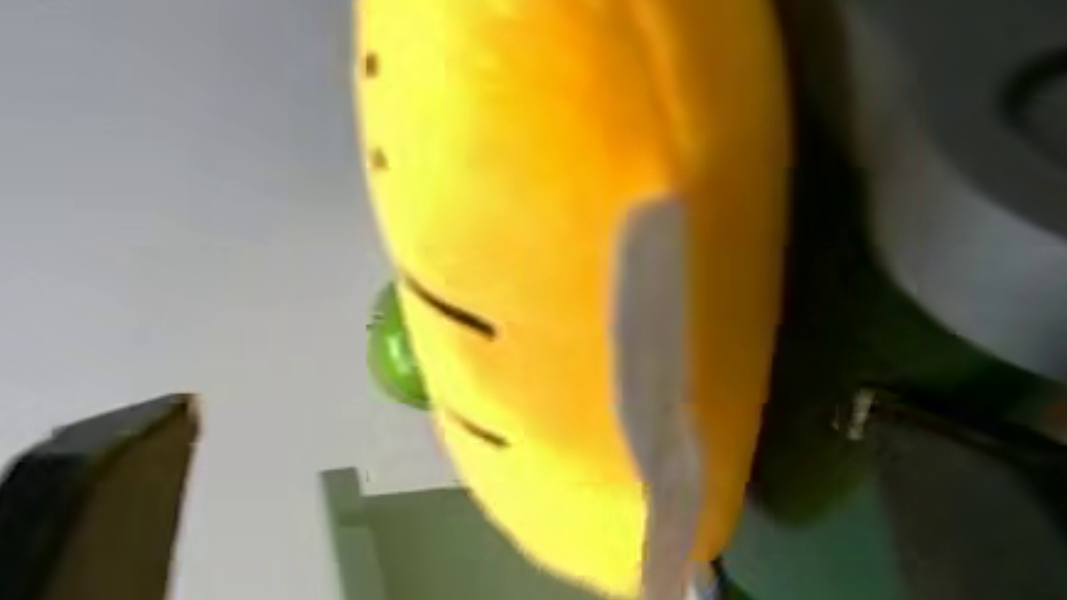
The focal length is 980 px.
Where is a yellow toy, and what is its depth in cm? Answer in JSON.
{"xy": [574, 119], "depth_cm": 8.4}
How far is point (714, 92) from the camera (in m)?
0.084
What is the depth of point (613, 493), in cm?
10.3
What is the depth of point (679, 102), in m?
0.083
